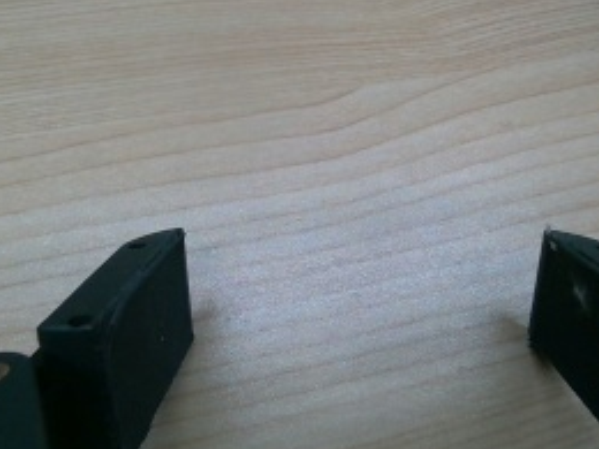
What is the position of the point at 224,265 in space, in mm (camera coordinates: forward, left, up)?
(113, 17, -9)

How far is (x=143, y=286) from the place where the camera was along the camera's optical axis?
0.074 metres

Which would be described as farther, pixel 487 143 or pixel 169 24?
pixel 169 24

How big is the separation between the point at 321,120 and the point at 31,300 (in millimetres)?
82

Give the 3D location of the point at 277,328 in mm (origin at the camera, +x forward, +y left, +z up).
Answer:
(105, 5, -22)

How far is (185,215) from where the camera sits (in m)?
0.120

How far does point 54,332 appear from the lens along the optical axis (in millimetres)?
62

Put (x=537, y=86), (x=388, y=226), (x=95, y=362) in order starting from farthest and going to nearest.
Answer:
1. (x=537, y=86)
2. (x=388, y=226)
3. (x=95, y=362)

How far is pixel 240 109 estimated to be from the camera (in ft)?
0.447

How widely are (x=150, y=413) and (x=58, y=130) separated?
0.090m

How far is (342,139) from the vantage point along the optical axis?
0.130 meters

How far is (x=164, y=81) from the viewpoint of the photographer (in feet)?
0.467

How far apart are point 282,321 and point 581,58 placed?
116 mm

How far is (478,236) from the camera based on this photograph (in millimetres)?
115

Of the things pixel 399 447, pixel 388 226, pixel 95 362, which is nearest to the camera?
pixel 95 362

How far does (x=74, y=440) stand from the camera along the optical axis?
6.7 cm

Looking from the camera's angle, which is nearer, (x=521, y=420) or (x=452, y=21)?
(x=521, y=420)

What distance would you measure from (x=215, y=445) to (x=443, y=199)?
7.5 centimetres

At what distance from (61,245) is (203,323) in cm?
4.0

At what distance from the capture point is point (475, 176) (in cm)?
12.4

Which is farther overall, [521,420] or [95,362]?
[521,420]

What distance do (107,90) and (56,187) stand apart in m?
0.033

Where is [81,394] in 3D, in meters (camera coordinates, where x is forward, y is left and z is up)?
(0.065, 0.028, -0.022)
